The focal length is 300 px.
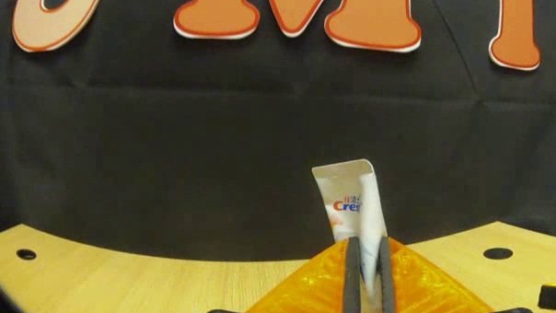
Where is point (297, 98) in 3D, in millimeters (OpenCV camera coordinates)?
(27, -94, 420)

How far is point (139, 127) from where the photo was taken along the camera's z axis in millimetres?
414

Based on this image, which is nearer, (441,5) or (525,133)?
(441,5)

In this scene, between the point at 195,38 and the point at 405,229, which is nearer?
the point at 195,38

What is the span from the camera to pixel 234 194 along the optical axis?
45.5 centimetres

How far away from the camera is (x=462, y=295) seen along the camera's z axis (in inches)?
2.86

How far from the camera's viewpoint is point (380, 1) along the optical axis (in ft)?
1.227

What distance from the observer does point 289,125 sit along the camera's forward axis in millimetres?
431

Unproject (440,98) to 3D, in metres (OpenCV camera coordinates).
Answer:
(0.272, -0.109, 0.432)

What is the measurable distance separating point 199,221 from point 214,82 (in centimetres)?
24.7

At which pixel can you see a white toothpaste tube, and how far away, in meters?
(353, 200), 0.144 meters

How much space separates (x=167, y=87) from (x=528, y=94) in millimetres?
682

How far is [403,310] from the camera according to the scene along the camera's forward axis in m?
0.073

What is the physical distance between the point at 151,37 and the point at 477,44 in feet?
1.817

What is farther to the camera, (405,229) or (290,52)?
(405,229)

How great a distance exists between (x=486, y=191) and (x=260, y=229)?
0.452 meters

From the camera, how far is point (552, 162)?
0.475 metres

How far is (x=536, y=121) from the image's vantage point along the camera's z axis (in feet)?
1.481
